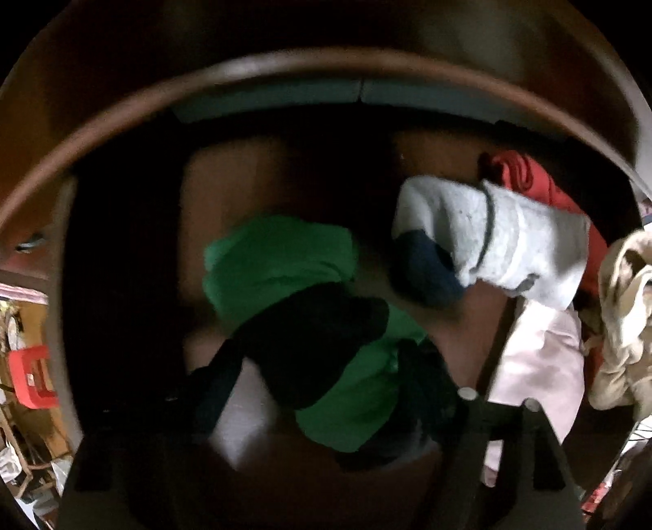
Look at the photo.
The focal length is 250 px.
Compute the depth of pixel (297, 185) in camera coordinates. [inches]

5.1 inches

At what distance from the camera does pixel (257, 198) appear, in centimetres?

12.7 centimetres

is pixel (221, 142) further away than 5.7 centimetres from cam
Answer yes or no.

Yes

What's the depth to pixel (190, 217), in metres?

0.122 metres

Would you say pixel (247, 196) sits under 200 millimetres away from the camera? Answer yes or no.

Yes

